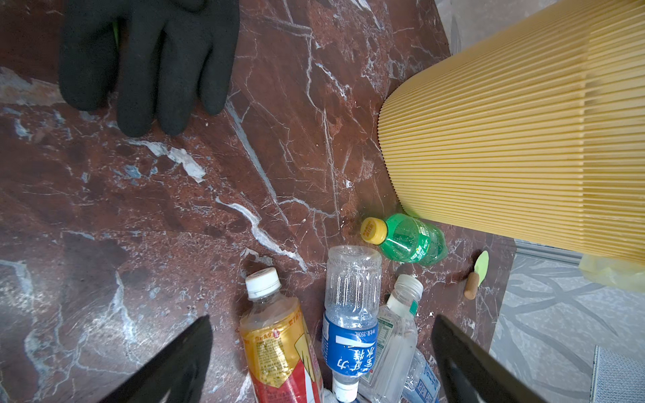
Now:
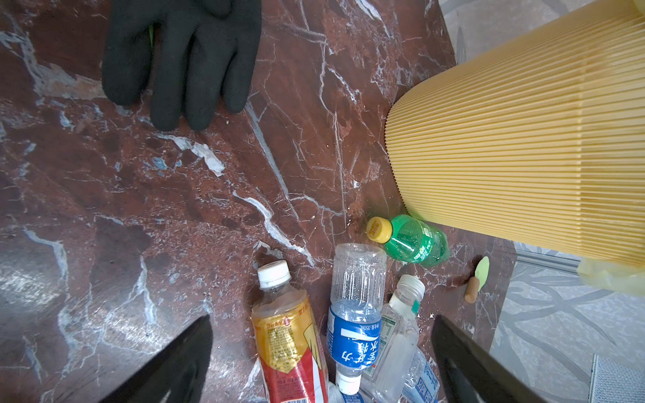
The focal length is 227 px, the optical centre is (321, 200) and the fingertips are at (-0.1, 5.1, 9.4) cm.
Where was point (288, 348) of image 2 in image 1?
[279, 361]
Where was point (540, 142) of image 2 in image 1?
[540, 135]
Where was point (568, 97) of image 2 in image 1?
[569, 86]
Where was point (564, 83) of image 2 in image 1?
[565, 72]
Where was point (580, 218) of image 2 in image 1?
[583, 215]
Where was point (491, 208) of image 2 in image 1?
[490, 205]
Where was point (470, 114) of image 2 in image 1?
[466, 107]
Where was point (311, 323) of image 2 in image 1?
[303, 333]
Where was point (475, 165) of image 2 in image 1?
[472, 161]
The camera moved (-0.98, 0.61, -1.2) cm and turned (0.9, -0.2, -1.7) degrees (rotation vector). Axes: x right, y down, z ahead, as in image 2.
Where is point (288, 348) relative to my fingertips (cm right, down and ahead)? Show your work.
Same point in image 1: (279, 361)
Lens distortion: small
With the camera's turn undone = (279, 361) rotated by (-0.9, 0.2, 1.7) degrees = (274, 365)
Parallax in y = 365 - 348 = 17 px
Pixels from centre = 365 - 200 = 165 px
Depth = (focal length × move down - pixels from centre × move ahead) / parallax = (227 × 0.61 - 165 × (-1.2)) / 17 = (138.47 - (-198)) / 17 = 336.47 / 17 = 19.8 cm
Right of the camera ≈ -2.8 cm
Down from the camera ≈ 12.1 cm
From the fingertips = (right, down, depth) - fingertips = (-2.8, 12.1, 19.8) - (-0.1, 5.1, 9.4) = (-2.7, 7.0, 10.4) cm
Between the fingers? no
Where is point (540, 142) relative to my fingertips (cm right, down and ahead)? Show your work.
Same point in image 1: (540, 135)
Lens distortion: small
With the camera's turn undone = (540, 135) rotated by (-0.9, 0.2, 1.7) degrees = (542, 145)
Parallax in y = 145 - 142 = 3 px, too small to triangulate
Depth by eye ≈ 19.9 cm
Right of the camera ≈ 19.3 cm
Down from the camera ≈ -4.8 cm
From the fingertips = (right, down, depth) - fingertips = (19.3, -4.8, 19.9) - (-0.1, 5.1, 9.4) = (19.4, -9.9, 10.5) cm
Between the fingers? no
